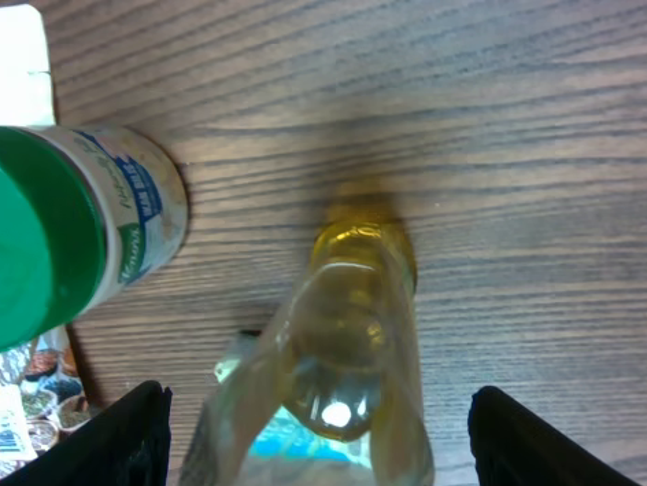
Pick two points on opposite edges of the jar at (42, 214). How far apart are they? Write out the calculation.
Actual size: about 6.3 cm
Edges: (42, 128), (42, 331)
Apparent size = 331 - 128 = 203 px
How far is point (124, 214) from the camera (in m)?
0.147
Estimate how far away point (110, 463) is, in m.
0.070
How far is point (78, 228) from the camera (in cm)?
12.8
